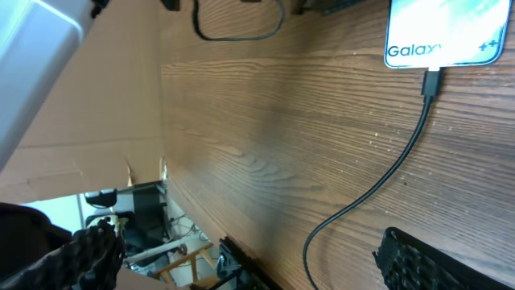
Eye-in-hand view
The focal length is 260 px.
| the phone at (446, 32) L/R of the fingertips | Right |
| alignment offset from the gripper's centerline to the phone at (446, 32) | Right: 5.8 inches / up: 2.6 inches |
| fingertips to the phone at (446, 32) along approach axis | 5.8 inches |
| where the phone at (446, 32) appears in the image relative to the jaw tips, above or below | Above |
